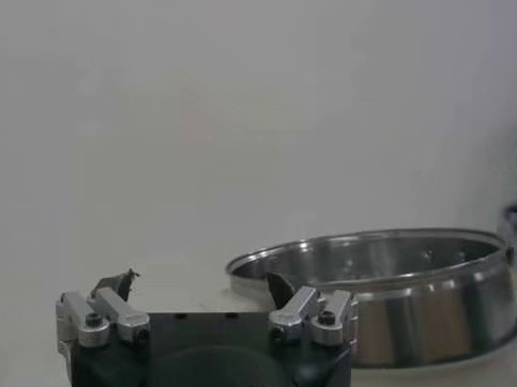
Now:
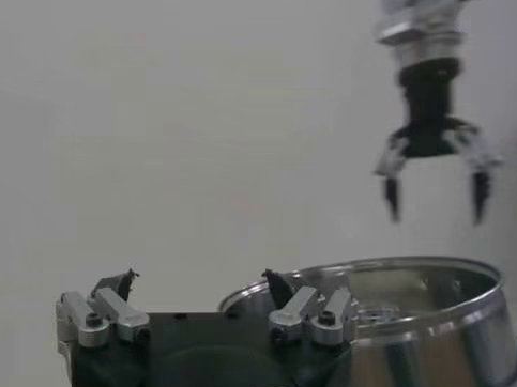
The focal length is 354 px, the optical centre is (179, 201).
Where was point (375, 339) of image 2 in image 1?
[376, 294]
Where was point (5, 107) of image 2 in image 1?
[21, 70]
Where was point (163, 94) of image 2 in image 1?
[177, 63]
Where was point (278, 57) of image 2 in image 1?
[296, 28]
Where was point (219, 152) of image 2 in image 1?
[232, 123]
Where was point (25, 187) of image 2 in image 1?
[39, 151]
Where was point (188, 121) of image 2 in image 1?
[202, 91]
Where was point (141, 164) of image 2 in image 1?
[154, 132]
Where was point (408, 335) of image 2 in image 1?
[408, 290]
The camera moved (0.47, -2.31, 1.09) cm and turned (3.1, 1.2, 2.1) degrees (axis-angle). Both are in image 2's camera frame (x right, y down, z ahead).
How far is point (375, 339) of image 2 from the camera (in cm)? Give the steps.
In image 1: (376, 294)
Lens distortion: small
Without the rotation = (376, 294) rotated by (-3.1, -1.2, -2.1) degrees = (373, 306)
Shift in y = 306 − 339 = -33 px
Pixels from centre = 306 − 201 = 105 px
Depth = (focal length × move down − pixels from centre × move ahead) ÷ shift = (354 × (-2.31) − 105 × 1.09) ÷ (-33) = (-817.74 − 114.45) ÷ (-33) = -932.19 ÷ (-33) = 28.2 cm
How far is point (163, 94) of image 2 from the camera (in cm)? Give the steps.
In image 1: (177, 63)
Lens distortion: small
Without the rotation = (177, 63) rotated by (-3.1, -1.2, -2.1) degrees = (165, 85)
Shift in y = 85 − 94 = -9 px, too small to triangulate
Depth ≈ 72.9 cm
